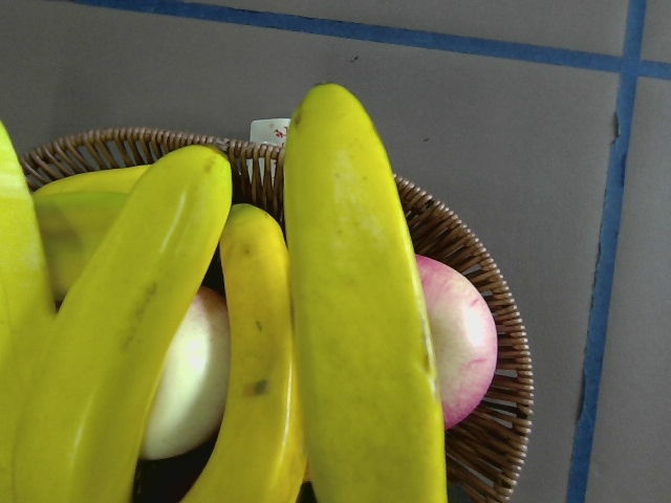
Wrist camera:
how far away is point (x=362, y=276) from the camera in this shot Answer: 12 centimetres.
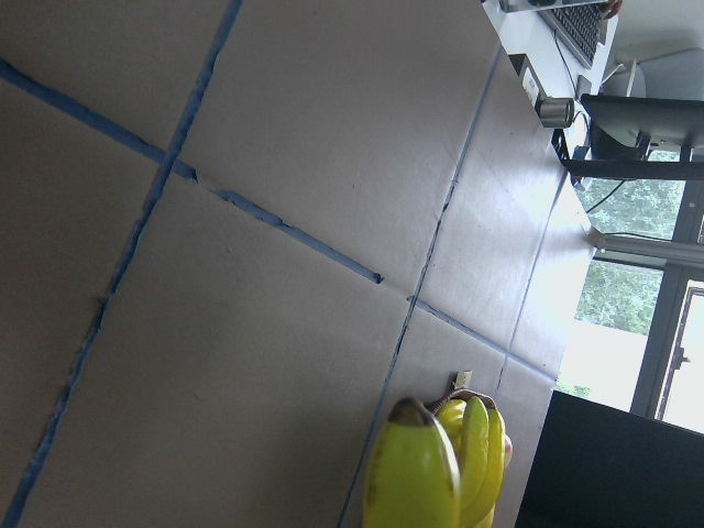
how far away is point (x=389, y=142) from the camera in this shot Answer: 57 centimetres.
